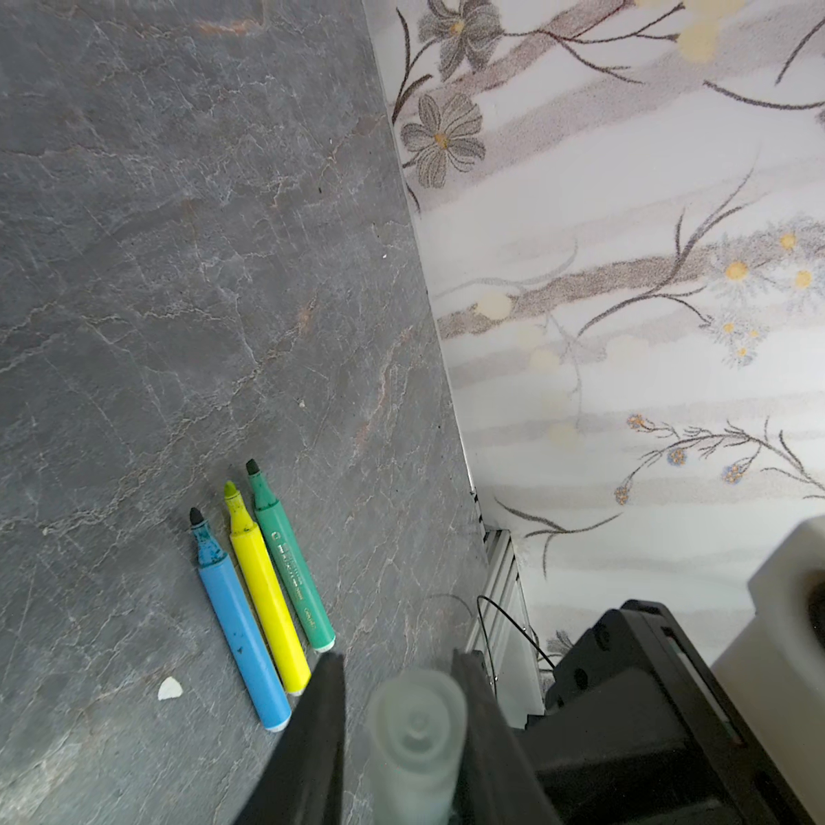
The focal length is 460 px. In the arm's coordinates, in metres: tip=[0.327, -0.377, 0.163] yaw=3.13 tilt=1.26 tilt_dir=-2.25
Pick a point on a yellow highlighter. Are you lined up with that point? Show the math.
Yellow highlighter: at (246, 537)
Going straight down, the gripper lands at: (9, 648)
Offset right in the image ≈ 0.089 m
Offset up in the image ≈ 0.042 m
Image right, in the arm's axes = (cos(yaw), sin(yaw)) = (cos(3.13), sin(3.13)) = (-1.000, 0.012)
Image up, in the arm's axes = (-sin(yaw), cos(yaw)) = (-0.012, -1.000)
Move = offset right × image right + offset up × image up = 0.089 × (-1.000, 0.012) + 0.042 × (-0.012, -1.000) = (-0.090, -0.041) m
Target = tip + move = (0.327, -0.377) + (-0.090, -0.041) = (0.237, -0.418) m
Distance to move = √((-0.090)² + (-0.041)²) = 0.099 m
Lined up (within 0.02 m)? 0.099 ≥ 0.02, so no
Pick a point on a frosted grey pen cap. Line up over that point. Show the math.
Frosted grey pen cap: at (434, 740)
Going straight down, the gripper lands at: (9, 648)
Offset right in the image ≈ -0.021 m, after correcting for the viewing angle (in raw pixels, the point is right of the landing spot)
Offset up in the image ≈ -0.005 m
Image right, in the arm's axes = (cos(yaw), sin(yaw)) = (cos(3.13), sin(3.13)) = (-1.000, 0.012)
Image up, in the arm's axes = (-sin(yaw), cos(yaw)) = (-0.012, -1.000)
Move = offset right × image right + offset up × image up = -0.021 × (-1.000, 0.012) + (-0.005) × (-0.012, -1.000) = (0.021, 0.005) m
Target = tip + move = (0.327, -0.377) + (0.021, 0.005) = (0.348, -0.372) m
Distance to move = √(0.021² + 0.005²) = 0.022 m
Lined up already (within 0.02 m)? 0.022 ≥ 0.02, so no
